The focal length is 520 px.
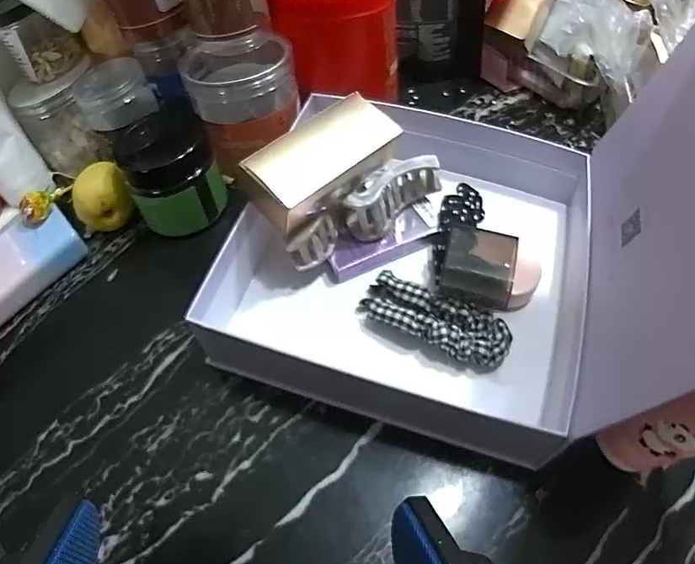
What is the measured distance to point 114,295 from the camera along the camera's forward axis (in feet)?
1.20

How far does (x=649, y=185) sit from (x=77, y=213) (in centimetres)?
40.0

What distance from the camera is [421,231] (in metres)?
0.36

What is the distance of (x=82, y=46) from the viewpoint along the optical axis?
0.38 meters

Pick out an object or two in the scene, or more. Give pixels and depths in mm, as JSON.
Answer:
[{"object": "carton", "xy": [319, 158], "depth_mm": 311}, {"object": "box", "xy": [366, 402], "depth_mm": 288}, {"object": "checked scrunchie", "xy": [433, 318], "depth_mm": 316}]

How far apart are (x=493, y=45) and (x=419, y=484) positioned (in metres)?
0.41

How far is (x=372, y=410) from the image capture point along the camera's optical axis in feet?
0.97

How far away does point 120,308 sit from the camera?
1.180 ft

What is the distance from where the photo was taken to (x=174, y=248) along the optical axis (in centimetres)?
38.8

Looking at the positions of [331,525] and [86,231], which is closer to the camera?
[331,525]

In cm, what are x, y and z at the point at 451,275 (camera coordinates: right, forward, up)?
(6.0, 29.9, 0.5)

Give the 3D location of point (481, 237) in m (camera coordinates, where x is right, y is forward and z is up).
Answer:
(0.082, 0.309, 0.028)

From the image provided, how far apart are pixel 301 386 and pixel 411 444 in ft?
0.24

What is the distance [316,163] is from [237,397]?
0.15 meters

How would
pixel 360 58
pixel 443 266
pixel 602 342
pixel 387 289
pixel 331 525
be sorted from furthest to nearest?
1. pixel 360 58
2. pixel 387 289
3. pixel 443 266
4. pixel 331 525
5. pixel 602 342

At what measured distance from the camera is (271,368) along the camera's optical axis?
0.30 metres

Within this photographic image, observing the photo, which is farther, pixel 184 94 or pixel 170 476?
pixel 184 94

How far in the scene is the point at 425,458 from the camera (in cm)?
29.2
